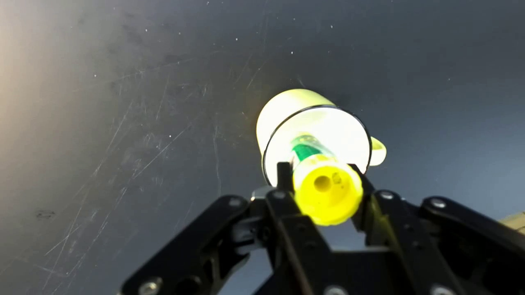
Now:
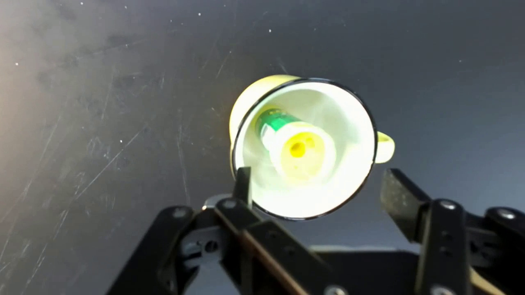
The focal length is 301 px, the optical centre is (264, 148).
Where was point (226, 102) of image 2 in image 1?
[254, 108]
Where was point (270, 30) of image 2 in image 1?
[292, 52]
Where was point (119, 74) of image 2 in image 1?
[171, 85]
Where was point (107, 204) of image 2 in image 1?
[156, 184]
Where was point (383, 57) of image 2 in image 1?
[384, 74]
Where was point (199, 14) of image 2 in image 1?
[236, 39]
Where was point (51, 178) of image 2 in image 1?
[115, 162]
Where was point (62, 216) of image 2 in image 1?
[122, 192]
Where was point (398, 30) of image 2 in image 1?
[399, 53]
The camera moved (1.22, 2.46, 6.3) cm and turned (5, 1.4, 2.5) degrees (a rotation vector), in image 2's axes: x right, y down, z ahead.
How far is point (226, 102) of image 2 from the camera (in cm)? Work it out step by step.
In image 1: (254, 108)
Lens distortion: small
Without the rotation = (254, 108) rotated by (-5, -1.4, -2.5) degrees = (246, 135)
Shift in y = 135 − 102 = 33 px
Pixels from centre = 135 − 148 = -13 px
Depth = (focal length × move down − pixels from centre × move ahead) ÷ shift = (301 × 2.46 − (-13) × 6.3) ÷ 33 = (740.46 − (-81.9)) ÷ 33 = 822.36 ÷ 33 = 24.9 cm
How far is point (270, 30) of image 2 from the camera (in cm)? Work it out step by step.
In image 1: (292, 52)
Lens distortion: small
Without the rotation = (292, 52) rotated by (-5, -1.4, -2.5) degrees = (280, 79)
Shift in y = 79 − 30 = 49 px
Pixels from centre = 79 − 148 = -69 px
Depth = (focal length × move down − pixels from centre × move ahead) ÷ shift = (301 × 2.46 − (-69) × 6.3) ÷ 49 = (740.46 − (-434.7)) ÷ 49 = 1175.16 ÷ 49 = 24.0 cm
